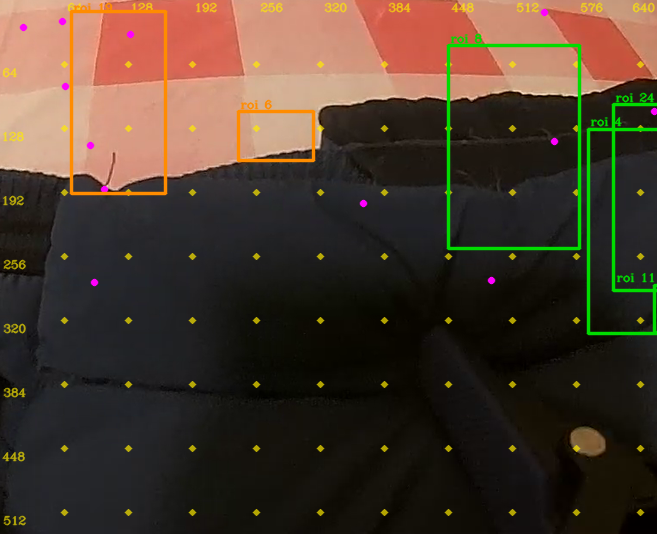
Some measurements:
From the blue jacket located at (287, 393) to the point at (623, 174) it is 3.9 inches.
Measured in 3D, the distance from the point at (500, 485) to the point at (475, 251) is 2.0 inches.
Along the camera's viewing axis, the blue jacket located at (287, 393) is 4.2 inches out.
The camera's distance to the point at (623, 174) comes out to 4.8 inches.
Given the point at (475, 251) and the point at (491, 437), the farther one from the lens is the point at (475, 251).
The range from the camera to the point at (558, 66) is 8.8 inches.
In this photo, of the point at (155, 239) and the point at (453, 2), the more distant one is the point at (453, 2).
